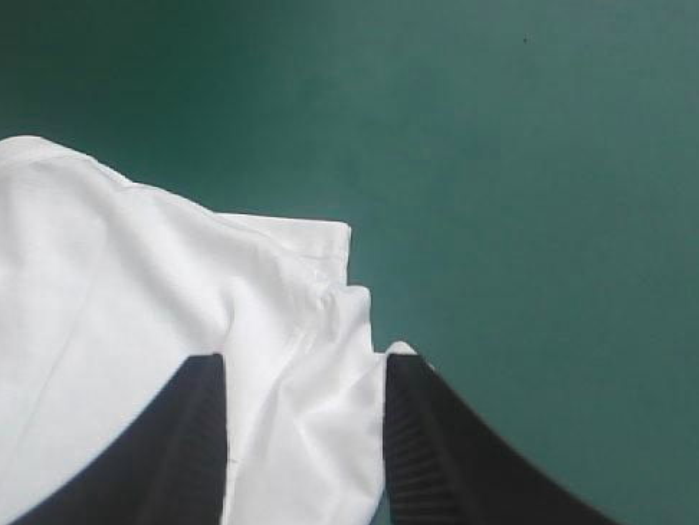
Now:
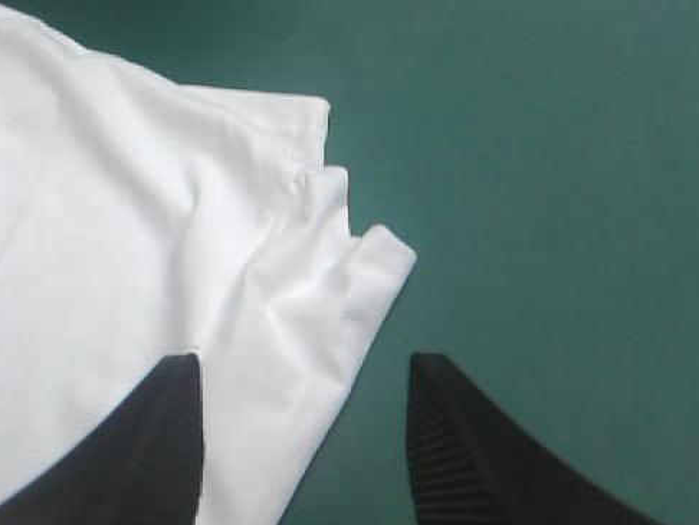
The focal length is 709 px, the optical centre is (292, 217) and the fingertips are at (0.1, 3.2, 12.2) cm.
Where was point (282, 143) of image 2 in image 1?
[309, 264]
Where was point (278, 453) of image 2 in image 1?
out of view
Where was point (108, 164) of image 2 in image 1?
[151, 287]
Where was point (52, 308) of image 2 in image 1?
[99, 423]
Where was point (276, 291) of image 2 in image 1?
[307, 405]
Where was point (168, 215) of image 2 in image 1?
[206, 333]
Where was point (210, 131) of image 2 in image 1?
[243, 255]
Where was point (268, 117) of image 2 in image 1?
[295, 241]
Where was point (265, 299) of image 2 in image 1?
[296, 414]
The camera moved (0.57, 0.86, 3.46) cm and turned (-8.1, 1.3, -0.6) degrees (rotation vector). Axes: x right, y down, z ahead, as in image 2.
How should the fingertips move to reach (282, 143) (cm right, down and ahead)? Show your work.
Same point in image 1: (309, 264)
Lens distortion: small
With the camera's turn undone = (309, 264) rotated by (8.1, -1.3, 0.6) degrees = (293, 164)
Shift in y = 164 - 143 = 21 px
Pixels from centre = 164 - 217 = -53 px
Depth = (focal length × move down - pixels from centre × move ahead) / shift = (709 × 0.86 - (-53) × 3.46) / 21 = (609.74 - (-183.38)) / 21 = 793.12 / 21 = 37.8 cm
Right of the camera = (x - centre x) × depth / focal length = (282 - 292) × 37.8 / 709 = -0.5 cm
Down from the camera = (y - centre y) × depth / focal length = (143 - 217) × 37.8 / 709 = -3.9 cm
From the fingertips = (right, down, depth) - fingertips = (-0.5, -3.9, 37.8) - (0.1, 3.2, 12.2) = (-0.6, -7.1, 25.6) cm
Would the fingertips close on that exact spot? no
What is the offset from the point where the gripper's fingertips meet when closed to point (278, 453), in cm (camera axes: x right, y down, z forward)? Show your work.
Same point in image 1: out of view, so can't triangulate
Depth by eye ≈ 29.6 cm
Right of the camera = (x - centre x) × depth / focal length = (278 - 292) × 29.6 / 709 = -0.6 cm
Down from the camera = (y - centre y) × depth / focal length = (453 - 217) × 29.6 / 709 = 9.9 cm
From the fingertips = (right, down, depth) - fingertips = (-0.6, 9.9, 29.6) - (0.1, 3.2, 12.2) = (-0.7, 6.7, 17.4) cm
Would the fingertips close on that exact spot? no
